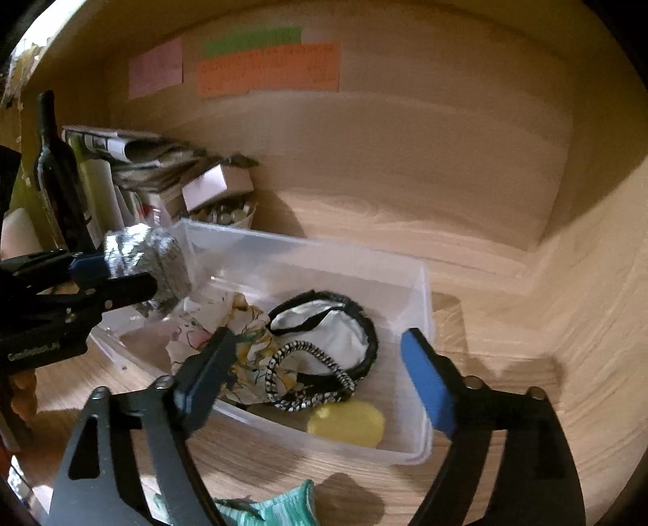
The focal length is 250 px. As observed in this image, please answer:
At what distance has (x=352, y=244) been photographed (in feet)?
1.200

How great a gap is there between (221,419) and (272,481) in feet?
0.212

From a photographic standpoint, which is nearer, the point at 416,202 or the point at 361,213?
the point at 416,202

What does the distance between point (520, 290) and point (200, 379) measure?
0.419m

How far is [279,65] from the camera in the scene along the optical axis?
0.231m

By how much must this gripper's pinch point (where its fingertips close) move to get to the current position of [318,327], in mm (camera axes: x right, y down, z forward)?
(-4, 10, 80)

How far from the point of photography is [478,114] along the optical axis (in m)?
0.211

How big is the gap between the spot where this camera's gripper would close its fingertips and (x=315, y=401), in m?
0.043

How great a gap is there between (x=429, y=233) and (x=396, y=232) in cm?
4.8

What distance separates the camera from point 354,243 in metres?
0.365

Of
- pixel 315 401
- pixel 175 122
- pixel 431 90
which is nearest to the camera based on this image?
pixel 315 401

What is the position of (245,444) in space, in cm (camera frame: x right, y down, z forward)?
(-5.7, 13.0, 15.0)

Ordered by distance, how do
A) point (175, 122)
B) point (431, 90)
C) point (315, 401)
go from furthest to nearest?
1. point (175, 122)
2. point (431, 90)
3. point (315, 401)

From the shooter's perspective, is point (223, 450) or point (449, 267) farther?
point (449, 267)

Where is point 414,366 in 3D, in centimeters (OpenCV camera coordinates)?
(4.0, 4.0, 9.6)

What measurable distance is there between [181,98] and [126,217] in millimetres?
202

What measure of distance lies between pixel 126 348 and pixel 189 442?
0.294 ft

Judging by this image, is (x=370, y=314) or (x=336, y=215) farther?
(x=336, y=215)

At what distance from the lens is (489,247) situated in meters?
0.308

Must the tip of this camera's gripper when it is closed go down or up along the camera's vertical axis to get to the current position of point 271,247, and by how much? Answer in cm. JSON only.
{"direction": "up", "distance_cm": 6.1}

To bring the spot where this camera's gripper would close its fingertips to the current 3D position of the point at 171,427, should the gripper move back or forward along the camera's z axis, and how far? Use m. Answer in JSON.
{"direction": "back", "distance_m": 0.077}

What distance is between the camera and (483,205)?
0.277 metres

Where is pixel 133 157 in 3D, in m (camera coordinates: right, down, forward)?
(-0.241, -0.148, 0.229)

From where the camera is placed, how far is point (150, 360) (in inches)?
4.93

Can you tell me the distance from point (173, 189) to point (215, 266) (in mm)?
127

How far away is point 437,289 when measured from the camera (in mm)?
298

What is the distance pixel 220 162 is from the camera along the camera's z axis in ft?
0.911
